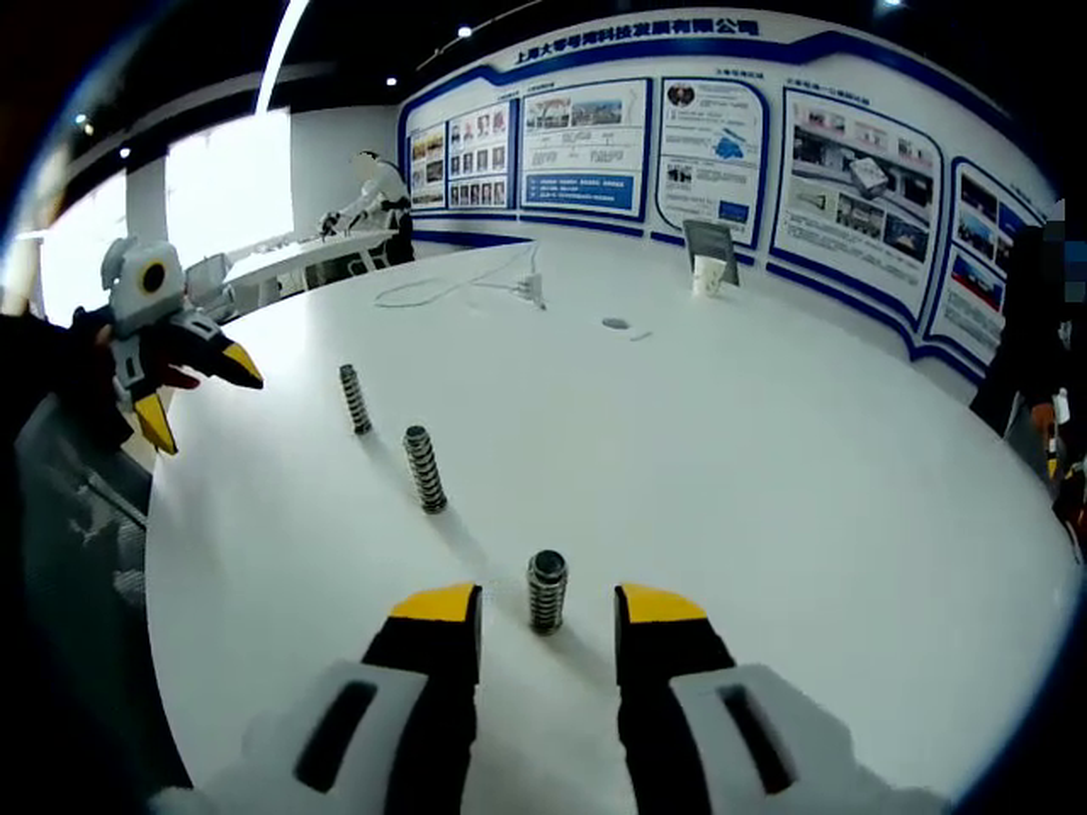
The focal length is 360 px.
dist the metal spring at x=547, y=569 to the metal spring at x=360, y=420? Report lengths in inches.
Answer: 8.4 in
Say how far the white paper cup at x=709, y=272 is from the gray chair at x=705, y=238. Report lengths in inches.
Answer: About 25.4 in apart.
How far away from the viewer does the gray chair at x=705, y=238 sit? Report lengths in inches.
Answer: Close to 43.5 in.
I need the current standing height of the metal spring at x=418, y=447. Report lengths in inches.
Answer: It's 2.3 in tall.
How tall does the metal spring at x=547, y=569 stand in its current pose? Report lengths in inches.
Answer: I'd say 2.3 in.
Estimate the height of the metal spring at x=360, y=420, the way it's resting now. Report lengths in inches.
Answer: I'd say 2.2 in.
